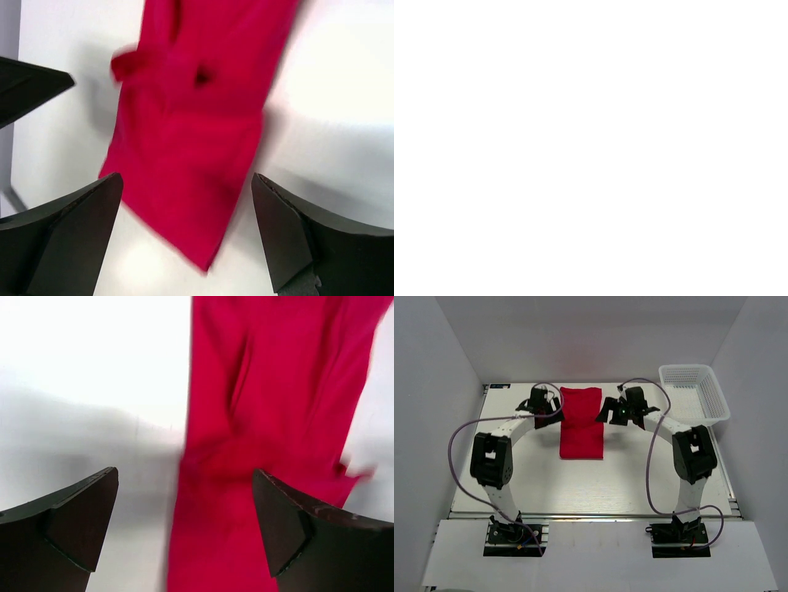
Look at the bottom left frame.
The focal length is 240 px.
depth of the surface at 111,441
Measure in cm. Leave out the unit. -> 21.4
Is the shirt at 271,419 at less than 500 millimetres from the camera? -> yes
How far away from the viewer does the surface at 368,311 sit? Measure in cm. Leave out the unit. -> 25.2
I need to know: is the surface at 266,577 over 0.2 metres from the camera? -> yes
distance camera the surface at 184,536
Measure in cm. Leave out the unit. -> 24.6
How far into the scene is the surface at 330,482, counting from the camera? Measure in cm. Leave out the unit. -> 28.5
